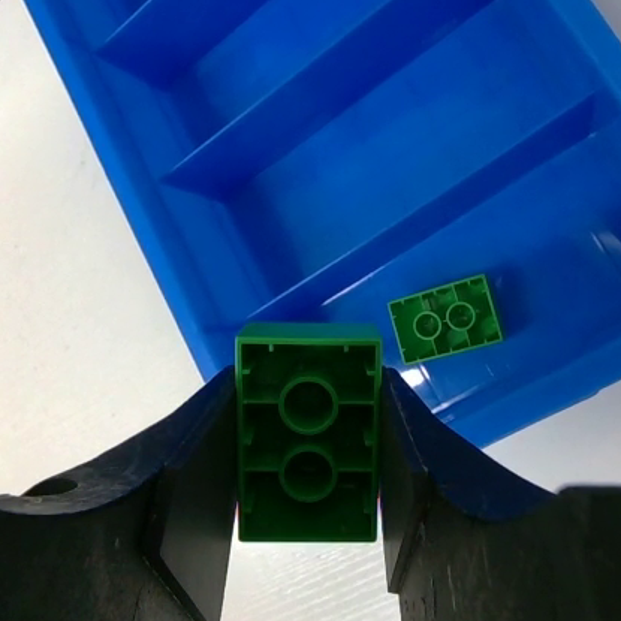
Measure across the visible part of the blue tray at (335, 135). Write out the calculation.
Actual span ≈ 20.0 cm
Opposite edges: (142, 248), (607, 27)
Span in the image = √((607 − 142)² + (248 − 27)²) = 515 px
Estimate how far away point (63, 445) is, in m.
0.386
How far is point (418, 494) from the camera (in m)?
0.075
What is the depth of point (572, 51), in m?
0.206
